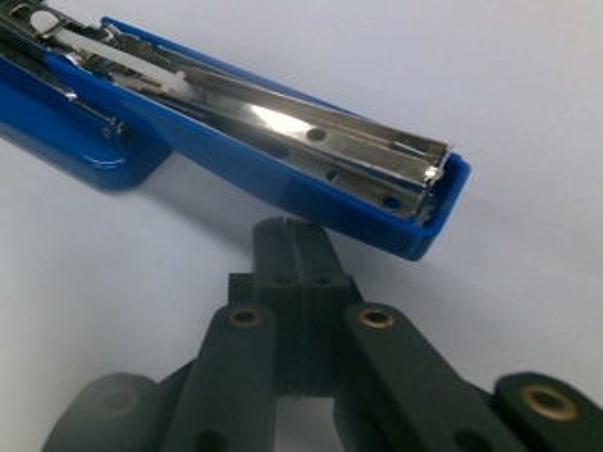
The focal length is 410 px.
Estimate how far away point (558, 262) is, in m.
0.116
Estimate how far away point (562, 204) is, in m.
0.127
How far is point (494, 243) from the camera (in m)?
0.119
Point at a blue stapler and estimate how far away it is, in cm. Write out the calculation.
Position in the image: (100, 95)
Opposite edges: (144, 178), (191, 51)
Apparent size = √((191 − 144)² + (178 − 51)²) = 135 px
Physical size ≈ 4.1 cm
Depth = focal length × physical size ÷ apparent size = 410 × 4.1 ÷ 135 = 12.5 cm
